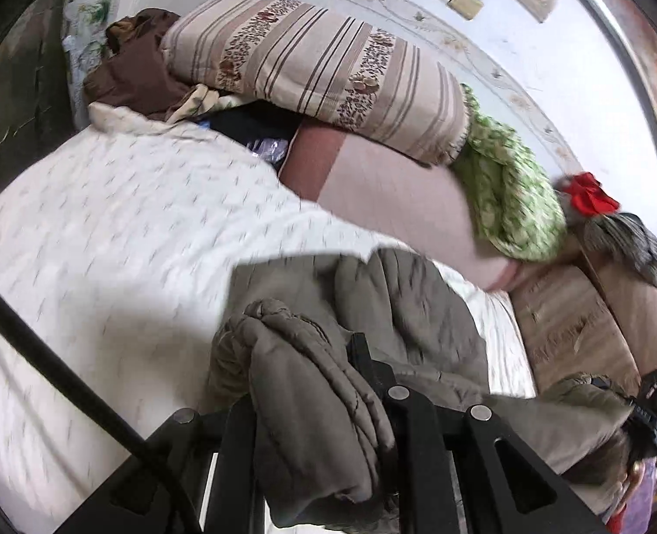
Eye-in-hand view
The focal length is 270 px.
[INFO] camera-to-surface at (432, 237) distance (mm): 667
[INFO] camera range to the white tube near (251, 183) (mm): White tube not found
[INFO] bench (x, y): Bench not visible
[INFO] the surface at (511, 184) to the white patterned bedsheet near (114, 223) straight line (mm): 839
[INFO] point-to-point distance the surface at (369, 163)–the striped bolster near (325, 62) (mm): 255
